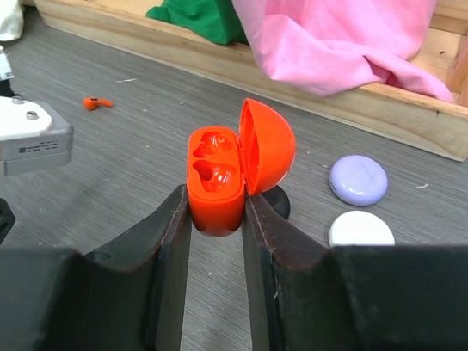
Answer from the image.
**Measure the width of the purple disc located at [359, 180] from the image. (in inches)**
That'd be about 1.9 inches.

